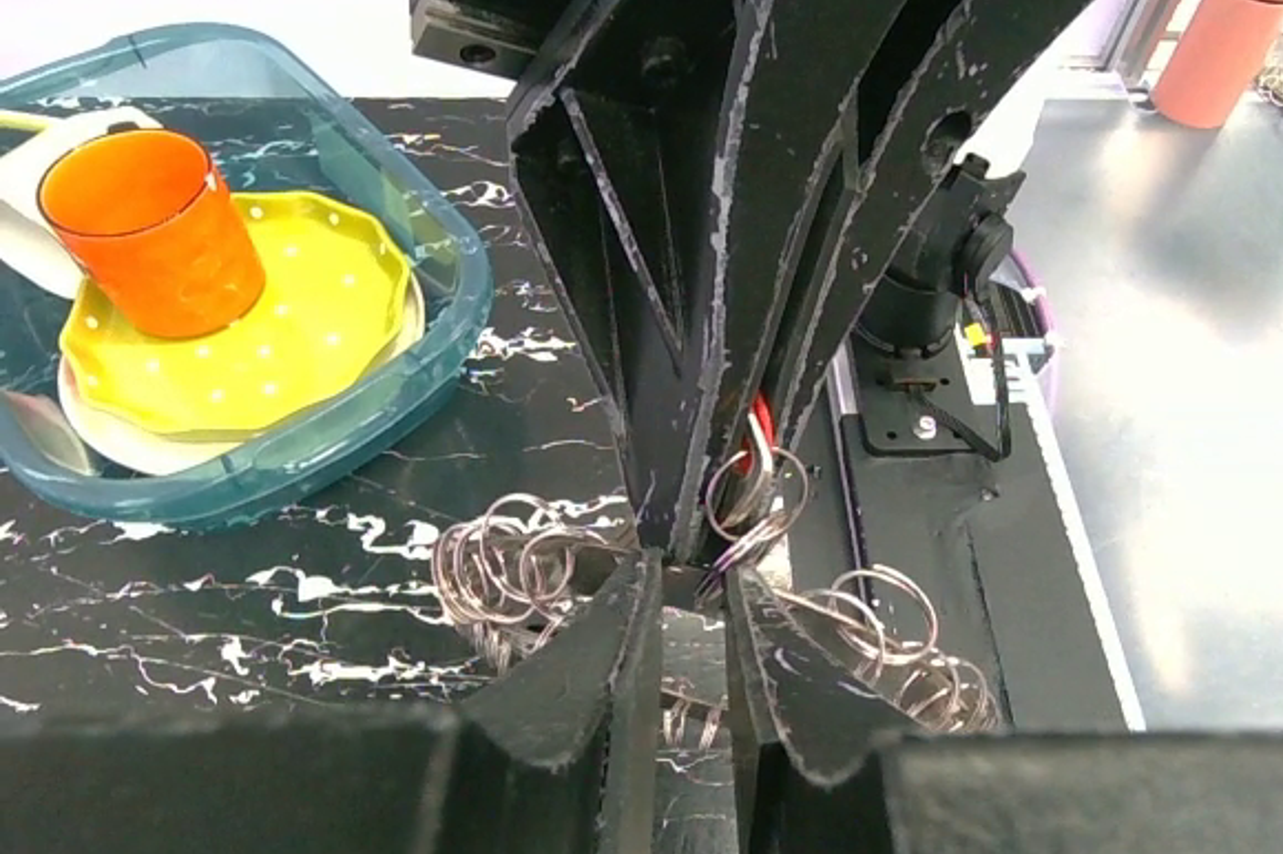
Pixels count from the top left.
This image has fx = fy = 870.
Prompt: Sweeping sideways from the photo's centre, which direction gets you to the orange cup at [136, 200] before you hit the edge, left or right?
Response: Left

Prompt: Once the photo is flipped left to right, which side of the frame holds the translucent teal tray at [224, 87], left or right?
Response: Right

